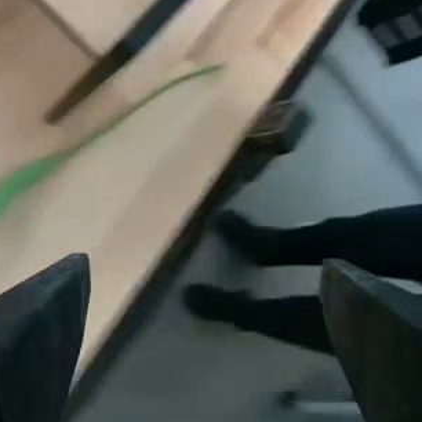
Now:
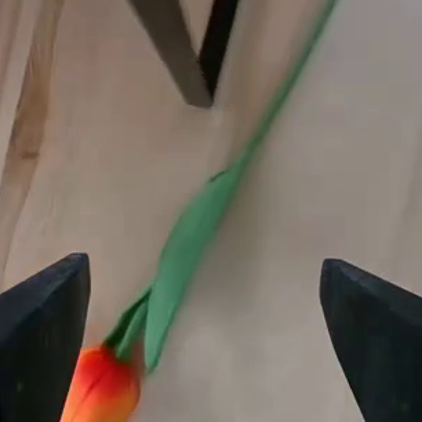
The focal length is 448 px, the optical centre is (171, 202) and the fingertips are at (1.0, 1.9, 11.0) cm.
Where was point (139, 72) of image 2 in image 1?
[25, 88]
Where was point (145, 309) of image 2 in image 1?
out of view
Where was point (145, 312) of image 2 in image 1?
out of view
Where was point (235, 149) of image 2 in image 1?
[57, 151]
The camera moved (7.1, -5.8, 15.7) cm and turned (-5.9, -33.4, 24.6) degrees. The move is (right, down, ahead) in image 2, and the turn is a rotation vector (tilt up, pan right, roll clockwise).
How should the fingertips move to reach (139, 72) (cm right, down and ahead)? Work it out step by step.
In image 1: (25, 88)
Lens distortion: small
Corrected for the turn = (25, 88) rotated by (5.9, 33.4, -24.6) degrees = (241, 59)
Shift in x = 241 - 139 = 102 px
Pixels from centre = 241 - 171 = 70 px
Depth = (focal length * move right - pixels from centre * move ahead) / shift = (448 * 7.1 - 70 * 15.7) / 102 = (3180.8 - 1099) / 102 = 2081.8 / 102 = 20.4 cm
Right of the camera = (x - centre x) * depth / focal length = (139 - 171) * 20.4 / 448 = -1.5 cm
Down from the camera = (y - centre y) * depth / focal length = (72 - 202) * 20.4 / 448 = -5.9 cm
From the fingertips = (right, down, depth) - fingertips = (-1.5, -5.9, 20.4) - (1.0, 1.9, 11.0) = (-2.5, -7.8, 9.4) cm
Between the fingers? no
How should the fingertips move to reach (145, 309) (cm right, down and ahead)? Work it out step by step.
In image 1: out of view, so can't triangulate
Depth by eye ≈ 19.5 cm
Right of the camera = (x - centre x) * depth / focal length = (145 - 171) * 19.5 / 448 = -1.1 cm
Down from the camera = (y - centre y) * depth / focal length = (309 - 202) * 19.5 / 448 = 4.7 cm
From the fingertips = (right, down, depth) - fingertips = (-1.1, 4.7, 19.5) - (1.0, 1.9, 11.0) = (-2.1, 2.8, 8.5) cm
Between the fingers? no
